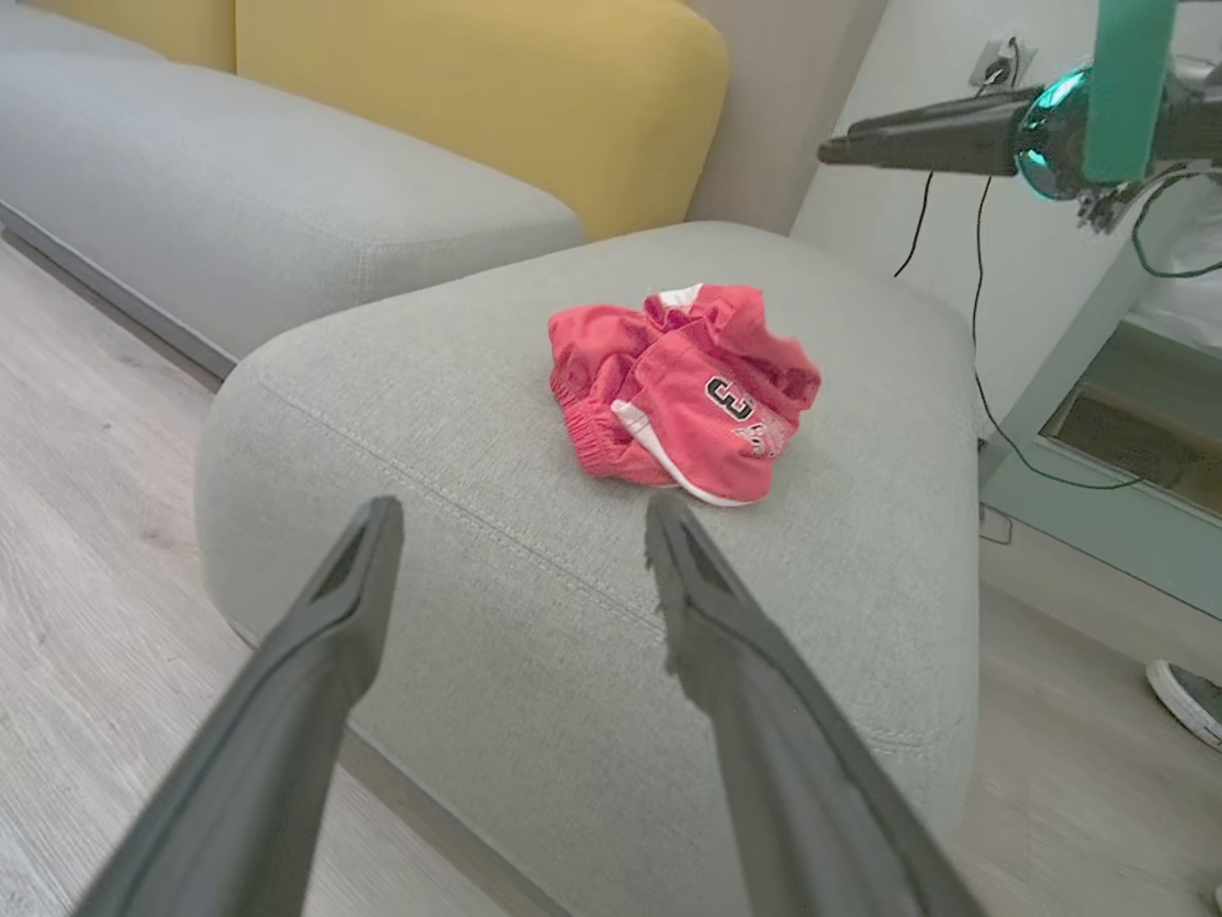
Compared to 300 millimeters, is the clothing @ (682, 386) wider?
=> nope
